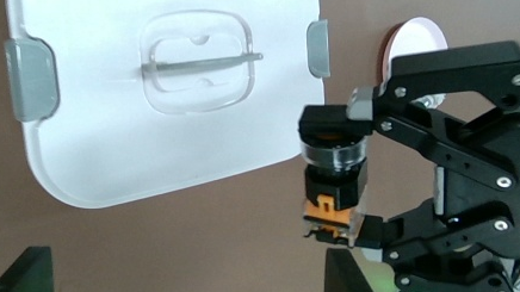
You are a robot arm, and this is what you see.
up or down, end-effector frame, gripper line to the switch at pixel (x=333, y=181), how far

0.3 cm up

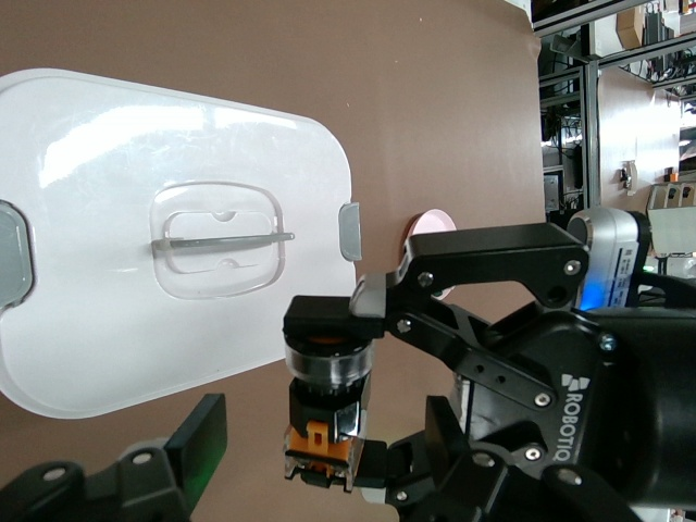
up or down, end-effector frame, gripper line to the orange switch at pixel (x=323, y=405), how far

1.4 cm up

